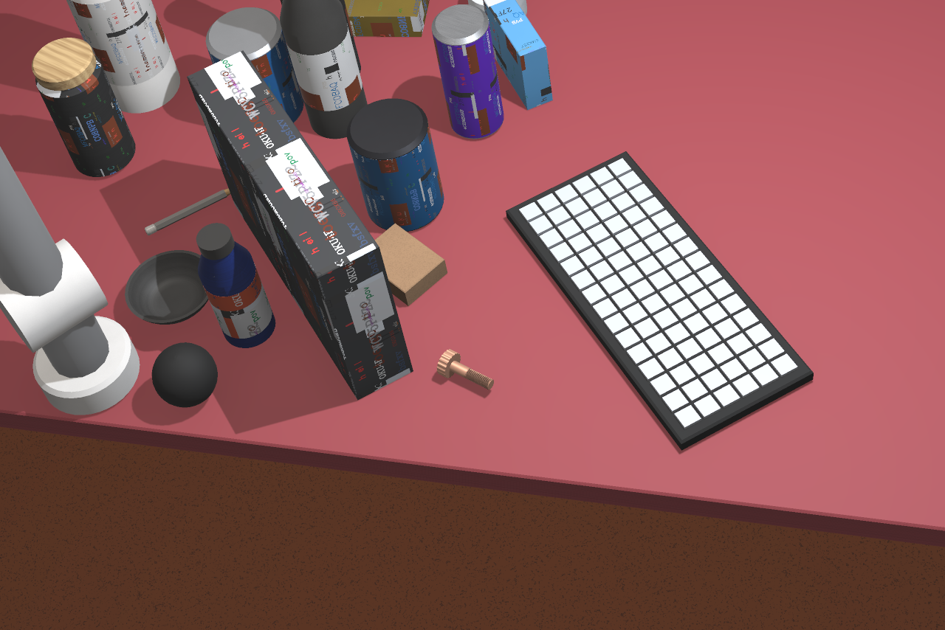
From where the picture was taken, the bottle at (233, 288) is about 1.4 meters away.
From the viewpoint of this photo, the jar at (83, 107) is 1.5 meters away.
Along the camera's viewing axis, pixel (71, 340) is 1.4 meters out.
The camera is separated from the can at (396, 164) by 1.5 meters.
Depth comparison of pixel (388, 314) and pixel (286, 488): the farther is pixel (286, 488).
